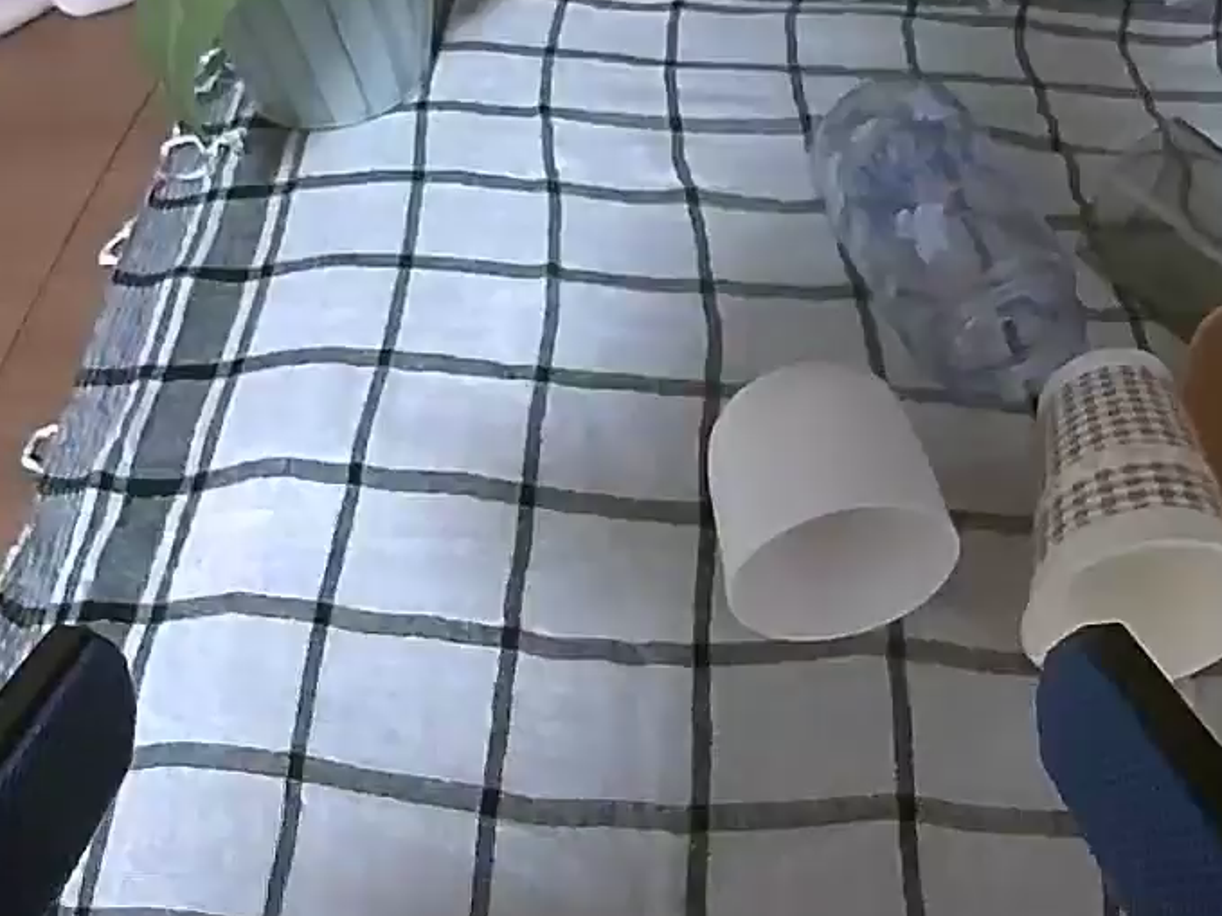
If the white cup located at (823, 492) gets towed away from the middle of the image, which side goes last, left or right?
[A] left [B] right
[A] left
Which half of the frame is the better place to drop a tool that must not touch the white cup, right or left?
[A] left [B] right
[A] left
